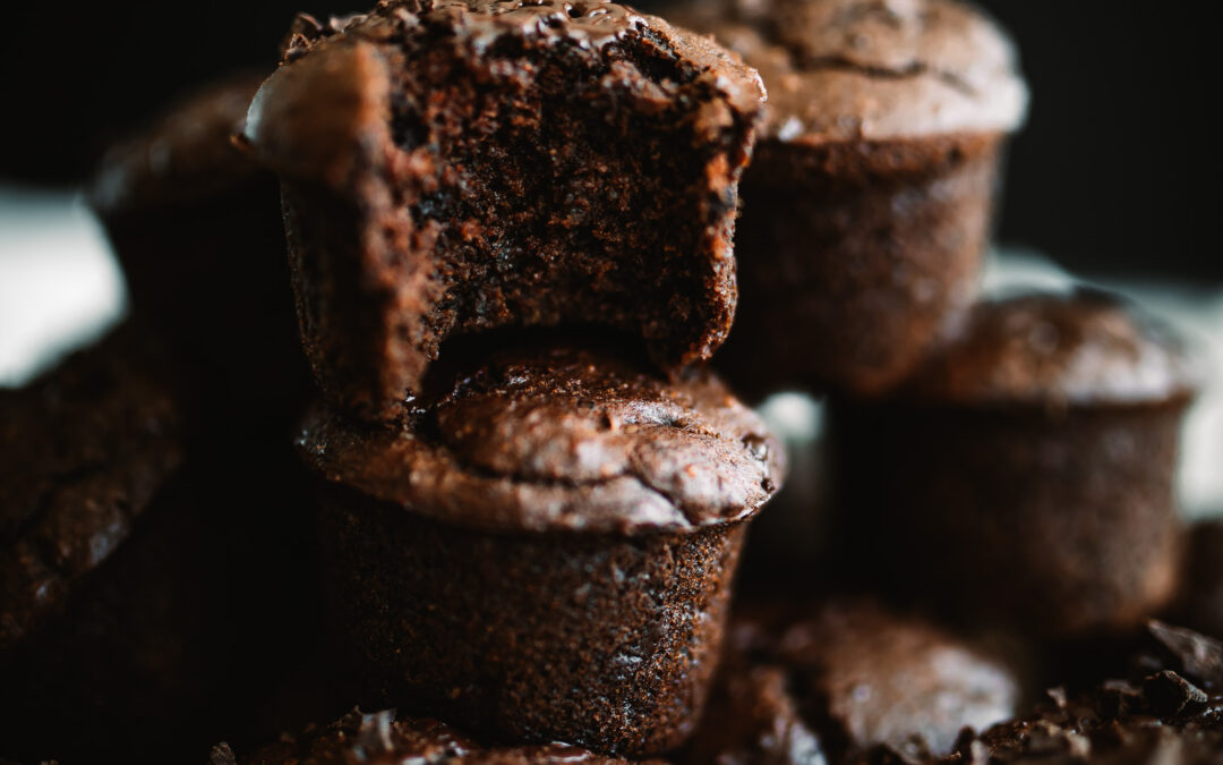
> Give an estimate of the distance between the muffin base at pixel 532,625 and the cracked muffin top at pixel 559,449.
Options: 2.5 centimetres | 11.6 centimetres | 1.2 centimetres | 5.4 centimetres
2.5 centimetres
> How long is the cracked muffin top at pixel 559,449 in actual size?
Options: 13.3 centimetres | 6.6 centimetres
6.6 centimetres
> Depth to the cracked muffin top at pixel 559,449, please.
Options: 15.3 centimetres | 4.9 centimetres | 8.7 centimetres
15.3 centimetres
